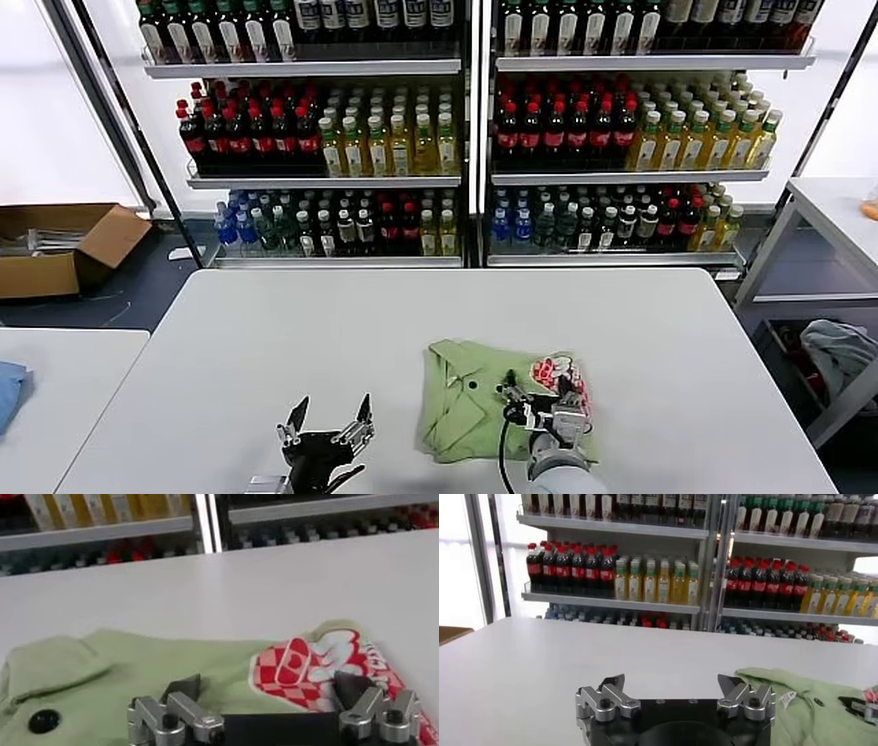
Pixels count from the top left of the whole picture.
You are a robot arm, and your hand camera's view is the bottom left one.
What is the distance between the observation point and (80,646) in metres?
0.29

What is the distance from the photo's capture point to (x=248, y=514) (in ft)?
3.10

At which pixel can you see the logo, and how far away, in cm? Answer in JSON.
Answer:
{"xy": [301, 670], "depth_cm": 22.1}

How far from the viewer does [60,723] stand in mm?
223

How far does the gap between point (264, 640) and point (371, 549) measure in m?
0.24

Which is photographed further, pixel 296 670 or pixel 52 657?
pixel 52 657

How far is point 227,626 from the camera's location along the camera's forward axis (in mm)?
298

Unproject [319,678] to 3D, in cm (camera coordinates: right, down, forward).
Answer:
(6.5, 3.8, 21.4)

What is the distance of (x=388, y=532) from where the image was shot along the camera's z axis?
3.487 feet

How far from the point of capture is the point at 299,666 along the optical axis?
0.22 m

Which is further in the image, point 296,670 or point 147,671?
point 147,671

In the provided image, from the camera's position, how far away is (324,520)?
3.883 feet

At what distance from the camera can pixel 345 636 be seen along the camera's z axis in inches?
9.53

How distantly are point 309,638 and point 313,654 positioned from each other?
0.03 metres

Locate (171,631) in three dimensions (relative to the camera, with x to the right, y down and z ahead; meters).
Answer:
(-0.041, 0.010, 0.306)

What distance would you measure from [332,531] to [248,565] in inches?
33.53

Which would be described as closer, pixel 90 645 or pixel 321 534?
pixel 90 645

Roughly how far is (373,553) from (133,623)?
291 millimetres
